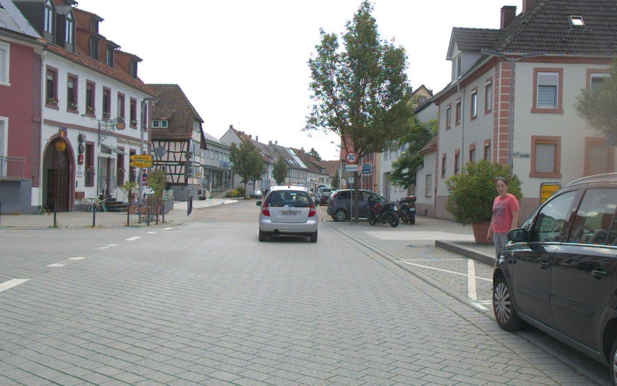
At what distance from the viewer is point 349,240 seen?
63.8 ft

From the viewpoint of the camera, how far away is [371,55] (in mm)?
29533

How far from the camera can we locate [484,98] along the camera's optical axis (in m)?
29.5

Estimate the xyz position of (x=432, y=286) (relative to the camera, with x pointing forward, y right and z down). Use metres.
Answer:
(9.88, 1.95, 1.40)

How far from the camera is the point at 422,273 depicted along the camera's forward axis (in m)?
11.2

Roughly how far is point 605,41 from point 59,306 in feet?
85.5

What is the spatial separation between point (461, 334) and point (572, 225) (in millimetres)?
1859

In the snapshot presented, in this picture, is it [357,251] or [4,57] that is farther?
[4,57]

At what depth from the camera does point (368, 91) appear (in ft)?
93.2

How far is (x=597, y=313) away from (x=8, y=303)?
7.09 meters

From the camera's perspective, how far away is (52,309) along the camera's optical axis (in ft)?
26.1

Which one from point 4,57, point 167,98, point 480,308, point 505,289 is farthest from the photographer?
point 167,98

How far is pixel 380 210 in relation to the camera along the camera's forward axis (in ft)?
92.1

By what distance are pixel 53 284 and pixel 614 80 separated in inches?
418

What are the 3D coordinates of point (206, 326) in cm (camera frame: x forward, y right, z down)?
(702, -112, 140)

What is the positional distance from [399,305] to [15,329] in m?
4.60

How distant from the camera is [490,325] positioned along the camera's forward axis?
22.8ft

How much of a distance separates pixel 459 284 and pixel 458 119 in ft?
85.5

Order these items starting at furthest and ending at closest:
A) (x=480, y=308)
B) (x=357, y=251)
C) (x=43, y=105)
1. (x=43, y=105)
2. (x=357, y=251)
3. (x=480, y=308)

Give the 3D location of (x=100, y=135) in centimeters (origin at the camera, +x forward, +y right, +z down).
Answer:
(3831, -1242, -330)

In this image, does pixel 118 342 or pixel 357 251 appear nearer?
pixel 118 342

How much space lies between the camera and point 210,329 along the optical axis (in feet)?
22.5

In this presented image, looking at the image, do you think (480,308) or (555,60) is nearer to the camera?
(480,308)
